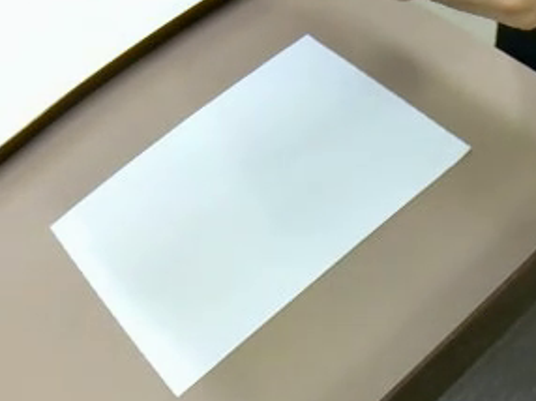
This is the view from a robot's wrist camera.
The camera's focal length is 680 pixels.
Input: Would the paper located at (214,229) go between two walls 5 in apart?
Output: no
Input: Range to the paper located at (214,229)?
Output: 480 mm
